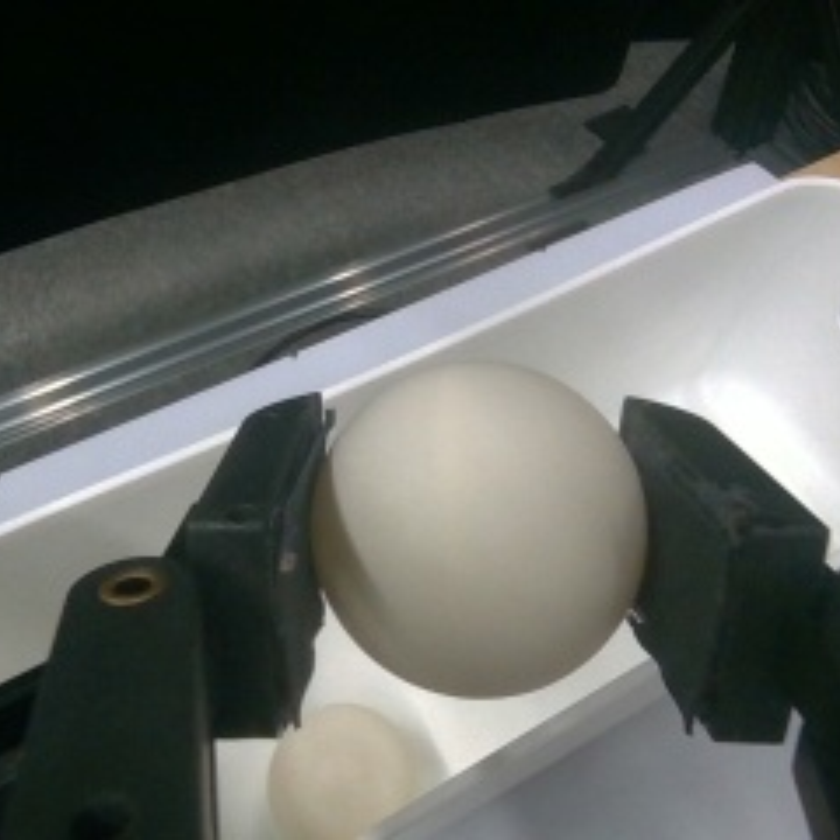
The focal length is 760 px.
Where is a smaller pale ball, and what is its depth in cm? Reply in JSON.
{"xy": [344, 775], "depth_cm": 22.5}
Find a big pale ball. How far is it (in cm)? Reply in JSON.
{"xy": [477, 526], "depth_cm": 8.0}
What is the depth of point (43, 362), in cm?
120.8
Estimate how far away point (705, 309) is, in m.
0.254
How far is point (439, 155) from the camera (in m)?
1.408
